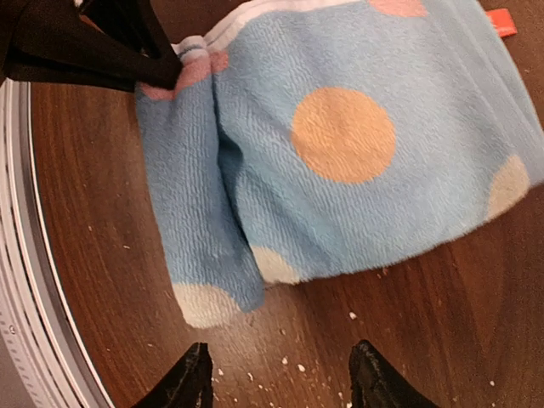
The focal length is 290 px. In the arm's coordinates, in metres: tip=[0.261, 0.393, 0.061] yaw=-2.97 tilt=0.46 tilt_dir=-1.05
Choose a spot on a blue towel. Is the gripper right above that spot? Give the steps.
Blue towel: pixel (333, 138)
Going straight down, the gripper lands at: (295, 311)
Offset right in the image ≈ 0.020 m
Offset up in the image ≈ 0.079 m
Image right, in the arm's axes = (cos(yaw), sin(yaw)) = (cos(-2.97), sin(-2.97)) = (-0.985, -0.171)
Image up, in the arm's axes = (-sin(yaw), cos(yaw)) = (0.171, -0.985)
Move = offset right × image right + offset up × image up = 0.020 × (-0.985, -0.171) + 0.079 × (0.171, -0.985) = (-0.006, -0.081) m
Target = tip + move = (0.261, 0.393) + (-0.006, -0.081) = (0.255, 0.312) m
Distance to move = √((-0.006)² + (-0.081)²) = 0.081 m
Lined up (within 0.02 m)? 0.081 ≥ 0.02, so no
